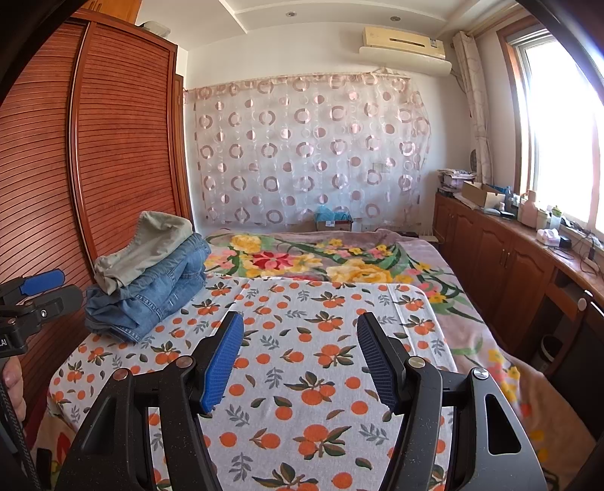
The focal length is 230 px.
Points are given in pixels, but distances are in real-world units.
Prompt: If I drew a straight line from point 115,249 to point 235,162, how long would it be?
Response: 1.52 metres

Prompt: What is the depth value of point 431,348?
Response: 0.33 metres

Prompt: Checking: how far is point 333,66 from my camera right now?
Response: 1.59 metres

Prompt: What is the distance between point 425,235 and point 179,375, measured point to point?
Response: 2.42 metres

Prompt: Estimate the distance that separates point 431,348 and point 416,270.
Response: 0.84 metres

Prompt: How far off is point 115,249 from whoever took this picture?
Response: 0.79 metres

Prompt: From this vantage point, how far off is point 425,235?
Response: 2.09 metres

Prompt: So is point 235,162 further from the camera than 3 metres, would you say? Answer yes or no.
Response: no

